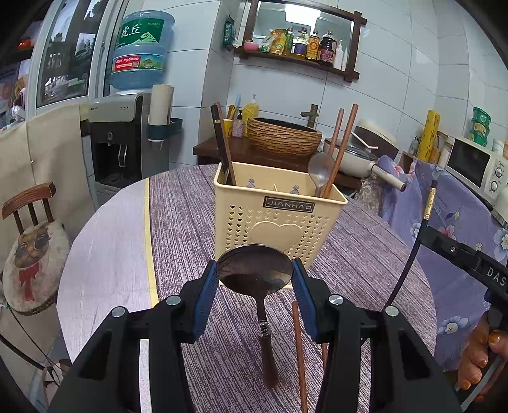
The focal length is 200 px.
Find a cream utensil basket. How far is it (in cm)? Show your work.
Position in the image: (276, 219)
Edges: (213, 208), (336, 220)
Apparent span = sqrt((336 - 213)**2 + (220 - 208)**2) = 124 px
Real span ~ 13.2 cm
Distance = focal length * real span / apparent span = 200 * 13.2 / 124 = 21.3 cm
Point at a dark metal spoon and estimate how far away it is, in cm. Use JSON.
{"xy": [255, 270], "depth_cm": 10.8}
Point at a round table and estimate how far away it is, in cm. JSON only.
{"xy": [105, 254], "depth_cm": 24.6}
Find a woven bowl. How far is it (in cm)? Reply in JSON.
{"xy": [283, 137], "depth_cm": 77.5}
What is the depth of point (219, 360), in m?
0.167
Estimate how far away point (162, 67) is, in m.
0.609
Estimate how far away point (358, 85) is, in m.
0.904
